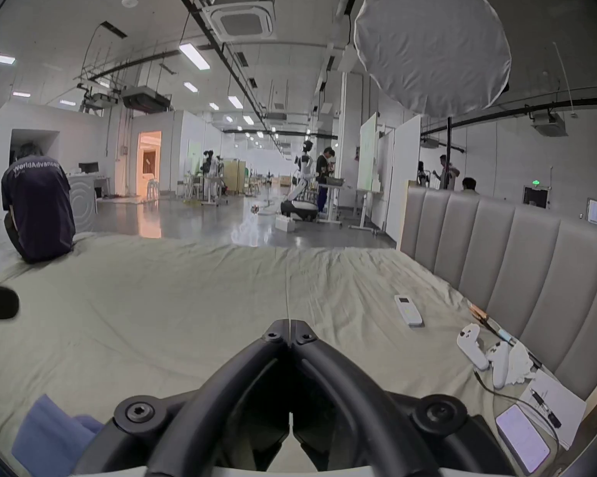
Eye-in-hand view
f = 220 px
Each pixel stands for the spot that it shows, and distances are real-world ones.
- point x=163, y=134 distance from point x=253, y=223: 525 cm
- proximity winner point x=161, y=75 vs point x=232, y=248: point x=232, y=248
- point x=427, y=335–point x=249, y=49 distance: 759 cm
- point x=253, y=223 or point x=163, y=134 in front: point x=253, y=223
